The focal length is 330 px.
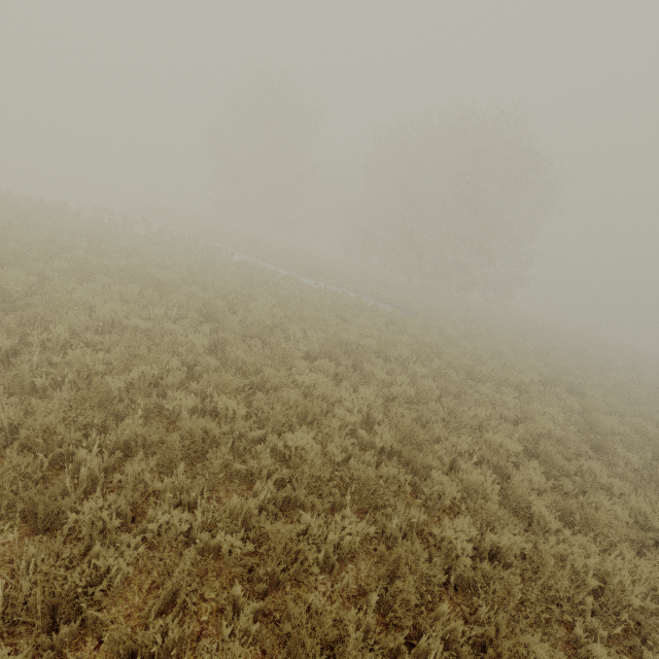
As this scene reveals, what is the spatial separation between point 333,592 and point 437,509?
2.02 meters

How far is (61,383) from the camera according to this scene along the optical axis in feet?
16.4

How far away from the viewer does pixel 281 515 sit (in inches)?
153

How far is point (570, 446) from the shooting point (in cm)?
754

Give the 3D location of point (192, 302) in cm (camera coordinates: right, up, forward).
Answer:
(-370, 73, 888)

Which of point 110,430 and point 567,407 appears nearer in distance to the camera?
point 110,430

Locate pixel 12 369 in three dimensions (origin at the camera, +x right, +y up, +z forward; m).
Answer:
(-4.48, -0.56, 4.66)

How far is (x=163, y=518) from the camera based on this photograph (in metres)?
3.26

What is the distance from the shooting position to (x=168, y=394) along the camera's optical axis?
5.31m

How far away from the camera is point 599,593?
162 inches

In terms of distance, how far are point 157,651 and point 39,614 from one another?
2.90 feet

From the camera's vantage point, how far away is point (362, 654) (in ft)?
9.03

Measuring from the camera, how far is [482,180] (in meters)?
30.0

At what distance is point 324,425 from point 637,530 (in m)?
5.52

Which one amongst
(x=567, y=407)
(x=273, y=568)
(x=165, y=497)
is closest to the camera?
(x=273, y=568)

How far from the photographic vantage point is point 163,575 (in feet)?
9.50

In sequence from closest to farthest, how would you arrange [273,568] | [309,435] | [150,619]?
1. [150,619]
2. [273,568]
3. [309,435]

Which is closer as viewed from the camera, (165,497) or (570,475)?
(165,497)

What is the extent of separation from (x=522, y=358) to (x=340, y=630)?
14.8 meters

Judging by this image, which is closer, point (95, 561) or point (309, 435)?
point (95, 561)

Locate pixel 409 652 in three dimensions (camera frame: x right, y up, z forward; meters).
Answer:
(0.74, -3.01, 3.07)
